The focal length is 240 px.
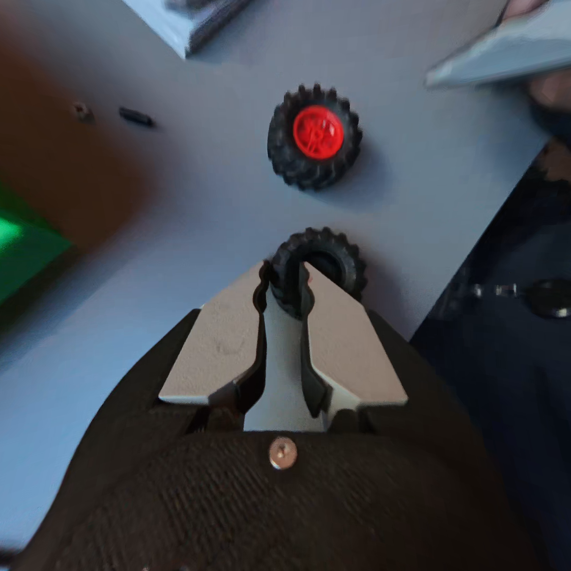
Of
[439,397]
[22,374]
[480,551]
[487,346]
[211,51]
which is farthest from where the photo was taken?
[487,346]

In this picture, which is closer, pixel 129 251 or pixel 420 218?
pixel 129 251

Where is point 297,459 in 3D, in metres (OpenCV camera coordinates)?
(0.003, 0.036, 0.049)

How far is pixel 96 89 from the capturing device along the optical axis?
141 mm

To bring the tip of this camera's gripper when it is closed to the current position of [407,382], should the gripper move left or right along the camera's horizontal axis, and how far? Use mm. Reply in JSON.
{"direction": "right", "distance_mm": 35}

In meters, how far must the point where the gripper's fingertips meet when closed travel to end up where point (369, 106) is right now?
0.133

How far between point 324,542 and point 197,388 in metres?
0.043

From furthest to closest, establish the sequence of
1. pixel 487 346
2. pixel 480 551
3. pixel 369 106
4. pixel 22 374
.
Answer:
pixel 487 346 → pixel 369 106 → pixel 22 374 → pixel 480 551

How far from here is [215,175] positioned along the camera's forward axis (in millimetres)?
153

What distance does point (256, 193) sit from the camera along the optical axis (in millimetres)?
158

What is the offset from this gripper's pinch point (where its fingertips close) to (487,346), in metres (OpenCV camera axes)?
(0.183, 0.070, 0.064)

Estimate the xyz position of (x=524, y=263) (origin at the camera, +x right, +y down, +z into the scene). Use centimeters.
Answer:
(22.4, -2.0, 22.5)

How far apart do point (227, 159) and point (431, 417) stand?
16.6 cm

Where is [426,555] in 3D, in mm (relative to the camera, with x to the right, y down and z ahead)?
(22, 43, 38)

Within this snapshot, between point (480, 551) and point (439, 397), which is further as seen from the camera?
point (439, 397)

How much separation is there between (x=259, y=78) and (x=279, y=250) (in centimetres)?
12.3

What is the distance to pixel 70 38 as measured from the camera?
0.139 meters

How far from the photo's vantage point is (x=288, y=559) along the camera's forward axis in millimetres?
38

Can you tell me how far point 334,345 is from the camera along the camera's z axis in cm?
7.9

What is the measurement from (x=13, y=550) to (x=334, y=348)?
7.98 inches

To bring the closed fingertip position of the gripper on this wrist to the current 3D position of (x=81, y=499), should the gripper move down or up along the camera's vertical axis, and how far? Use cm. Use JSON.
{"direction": "down", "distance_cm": 5.6}

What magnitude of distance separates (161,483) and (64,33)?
230mm

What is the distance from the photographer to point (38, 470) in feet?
0.423

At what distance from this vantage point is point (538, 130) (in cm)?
20.4

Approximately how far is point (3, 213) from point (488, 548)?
0.152 m

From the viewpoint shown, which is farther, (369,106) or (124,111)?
(369,106)

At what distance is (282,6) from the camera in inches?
6.45
